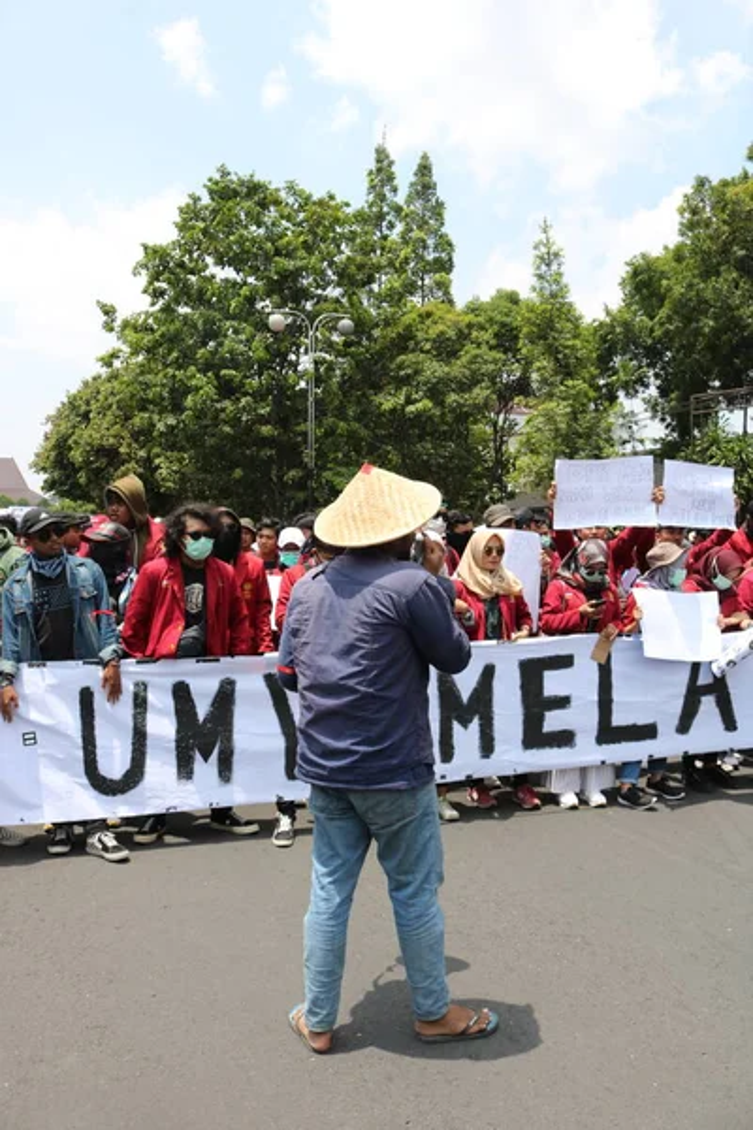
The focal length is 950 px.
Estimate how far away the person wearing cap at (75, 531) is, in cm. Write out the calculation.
Edge pixels: (78, 514), (76, 554)
Real size: about 22.8 cm
Apparent size = sqrt((78 - 76)^2 + (554 - 514)^2) = 40 px
Distance = focal length * real size / apparent size = 950 * 22.8 / 40 = 541.5 cm
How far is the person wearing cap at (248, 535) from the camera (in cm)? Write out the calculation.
Edge pixels: (247, 517), (250, 551)
Real size: about 29.3 cm
Apparent size = sqrt((250 - 247)^2 + (551 - 517)^2) = 34 px
Distance = focal length * real size / apparent size = 950 * 29.3 / 34 = 818.7 cm
